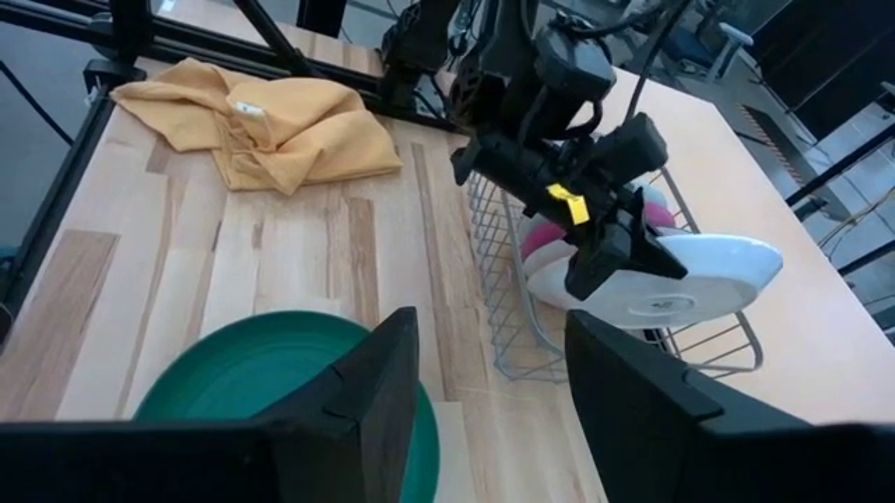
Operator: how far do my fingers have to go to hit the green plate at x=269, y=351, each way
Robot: left: 19.2 cm, down: 18.7 cm, forward: 27.8 cm
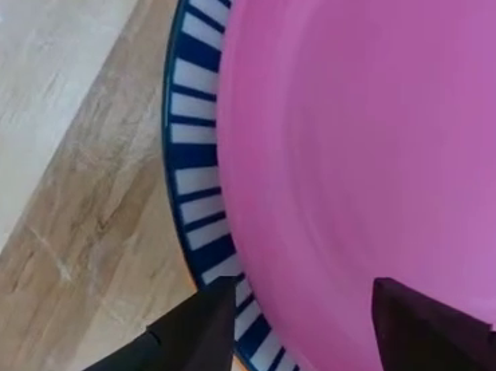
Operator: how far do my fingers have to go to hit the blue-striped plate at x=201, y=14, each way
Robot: left: 2.5 cm, up: 6.7 cm, forward: 1.9 cm
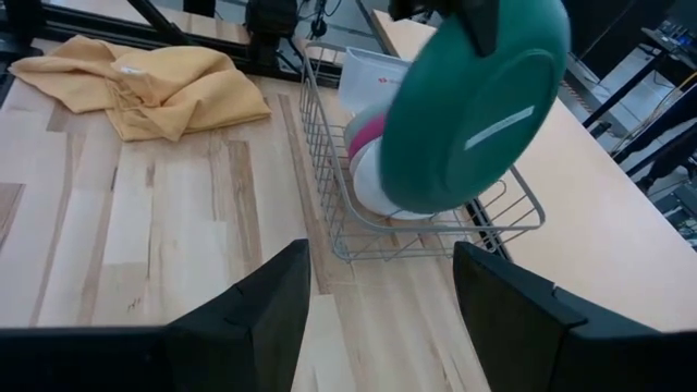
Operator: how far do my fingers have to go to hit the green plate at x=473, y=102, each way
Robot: right: 8.7 cm, up: 2.6 cm, forward: 20.8 cm
